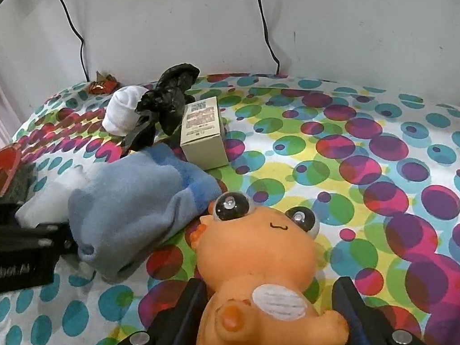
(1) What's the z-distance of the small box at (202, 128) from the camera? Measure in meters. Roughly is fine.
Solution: 0.18
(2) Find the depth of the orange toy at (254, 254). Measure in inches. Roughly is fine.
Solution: 4
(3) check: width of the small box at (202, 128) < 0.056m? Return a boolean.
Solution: true
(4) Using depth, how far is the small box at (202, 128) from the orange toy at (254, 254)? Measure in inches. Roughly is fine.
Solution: 5
